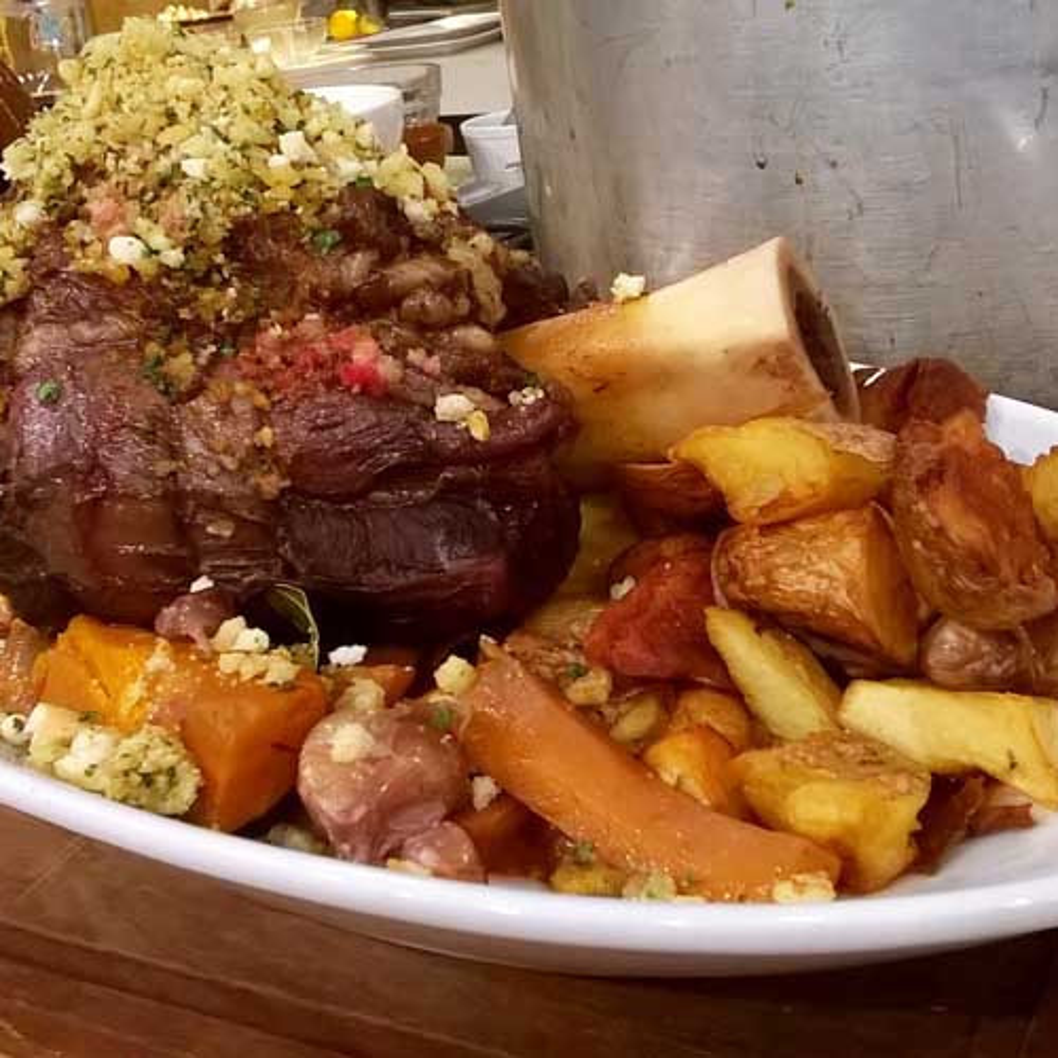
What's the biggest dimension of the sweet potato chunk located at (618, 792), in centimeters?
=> 8.8 centimeters
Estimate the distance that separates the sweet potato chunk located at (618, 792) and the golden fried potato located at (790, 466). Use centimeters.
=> 8.7 centimeters
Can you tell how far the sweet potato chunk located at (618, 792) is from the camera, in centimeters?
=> 48.3 centimeters
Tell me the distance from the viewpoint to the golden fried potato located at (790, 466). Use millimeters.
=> 513 millimeters
